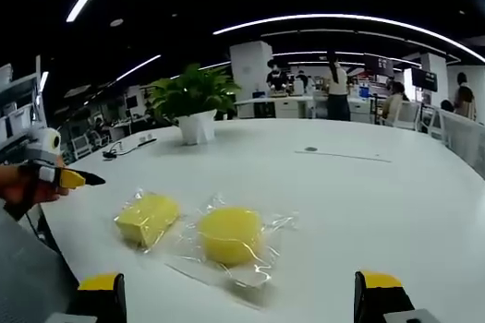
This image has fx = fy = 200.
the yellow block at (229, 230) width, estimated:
0.07 metres
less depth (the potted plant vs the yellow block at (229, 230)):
The yellow block
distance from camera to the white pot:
0.72 metres
